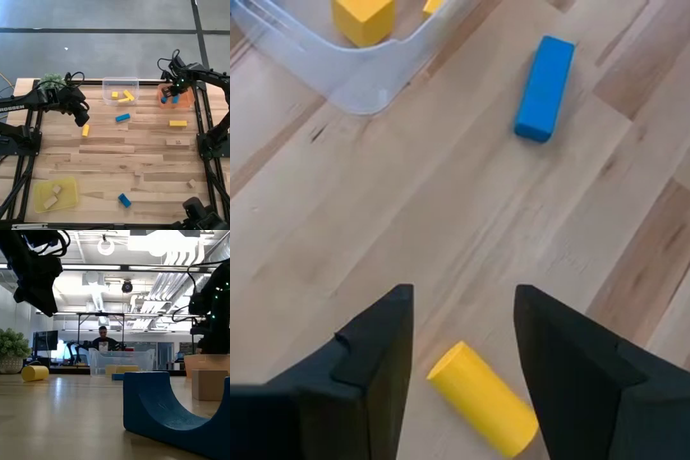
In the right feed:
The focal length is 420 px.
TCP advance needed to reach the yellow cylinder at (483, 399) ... 8 cm
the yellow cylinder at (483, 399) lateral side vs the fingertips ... right
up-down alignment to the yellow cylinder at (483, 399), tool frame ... 10 cm down
